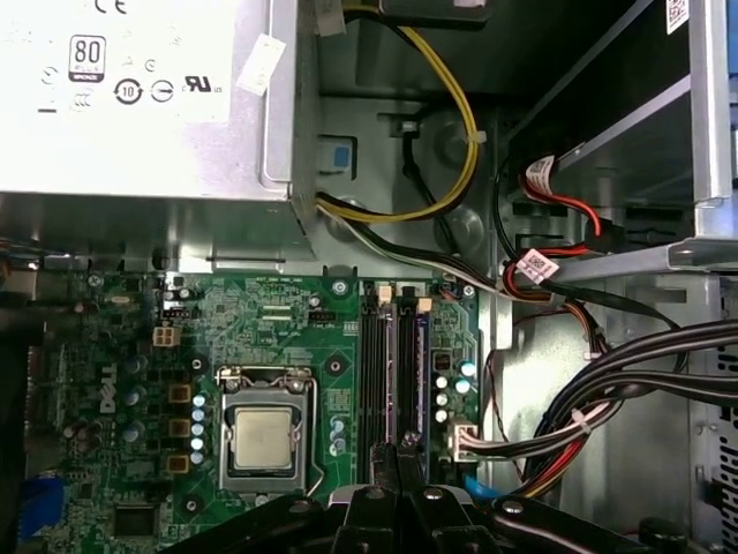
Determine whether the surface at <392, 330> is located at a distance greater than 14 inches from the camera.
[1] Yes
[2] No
[2]
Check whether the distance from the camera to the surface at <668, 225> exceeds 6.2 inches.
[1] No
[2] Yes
[2]
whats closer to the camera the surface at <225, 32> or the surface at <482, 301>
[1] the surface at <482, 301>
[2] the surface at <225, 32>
[2]
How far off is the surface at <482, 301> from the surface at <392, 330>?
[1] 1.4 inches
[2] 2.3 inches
[2]
